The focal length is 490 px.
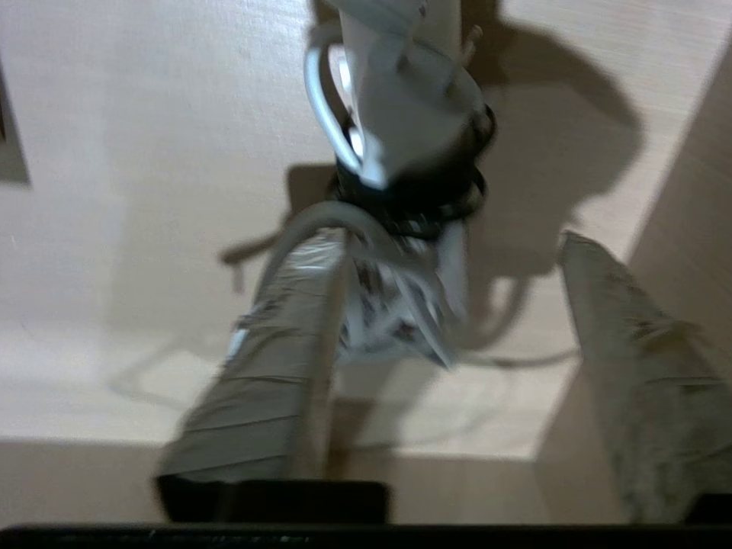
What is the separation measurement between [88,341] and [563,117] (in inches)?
8.56

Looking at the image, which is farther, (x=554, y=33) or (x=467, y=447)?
(x=467, y=447)

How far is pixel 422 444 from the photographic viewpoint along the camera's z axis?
271mm

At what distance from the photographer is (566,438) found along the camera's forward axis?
248 mm

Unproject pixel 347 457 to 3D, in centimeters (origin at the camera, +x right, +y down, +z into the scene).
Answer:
(-1.0, 10.3, 27.8)

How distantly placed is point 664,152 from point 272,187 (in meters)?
0.152

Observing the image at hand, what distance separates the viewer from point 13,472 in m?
0.249

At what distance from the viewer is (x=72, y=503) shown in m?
0.244

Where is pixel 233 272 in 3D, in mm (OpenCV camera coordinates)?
(-54, -1, 207)

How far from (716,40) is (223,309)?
0.704 ft

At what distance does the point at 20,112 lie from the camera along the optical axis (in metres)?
0.173

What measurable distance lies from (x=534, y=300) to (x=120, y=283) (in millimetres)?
176

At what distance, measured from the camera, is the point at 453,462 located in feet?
0.907

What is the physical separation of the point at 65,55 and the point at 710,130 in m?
0.219

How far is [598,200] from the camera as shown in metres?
0.191

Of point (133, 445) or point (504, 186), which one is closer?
point (504, 186)

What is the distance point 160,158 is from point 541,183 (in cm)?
14.2

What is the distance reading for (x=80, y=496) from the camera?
0.807 ft

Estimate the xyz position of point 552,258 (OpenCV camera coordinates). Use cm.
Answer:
(8.1, -0.7, 20.6)

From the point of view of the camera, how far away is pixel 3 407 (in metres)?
0.244

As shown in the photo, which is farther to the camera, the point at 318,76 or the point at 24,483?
the point at 24,483
